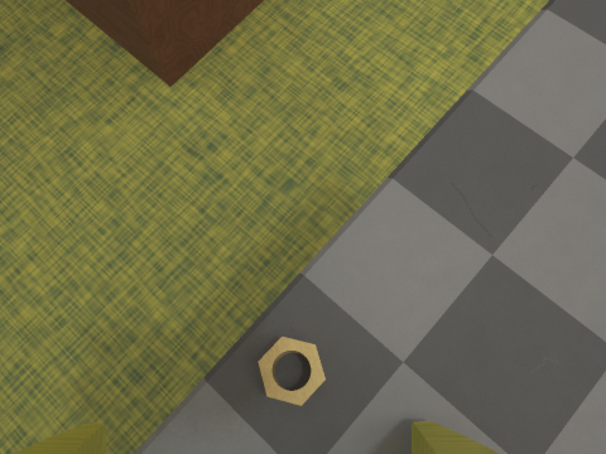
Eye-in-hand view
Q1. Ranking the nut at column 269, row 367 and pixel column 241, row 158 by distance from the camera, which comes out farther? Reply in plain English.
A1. I think pixel column 241, row 158.

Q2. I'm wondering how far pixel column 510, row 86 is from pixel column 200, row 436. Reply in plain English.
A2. My estimate is 0.144 m.

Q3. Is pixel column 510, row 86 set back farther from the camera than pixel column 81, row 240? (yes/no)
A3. no

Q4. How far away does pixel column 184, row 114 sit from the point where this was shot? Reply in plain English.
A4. Estimated at 0.890 m.

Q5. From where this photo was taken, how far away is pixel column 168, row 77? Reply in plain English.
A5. It's about 0.880 m away.

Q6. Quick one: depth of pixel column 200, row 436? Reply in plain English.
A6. I'd say 0.139 m.

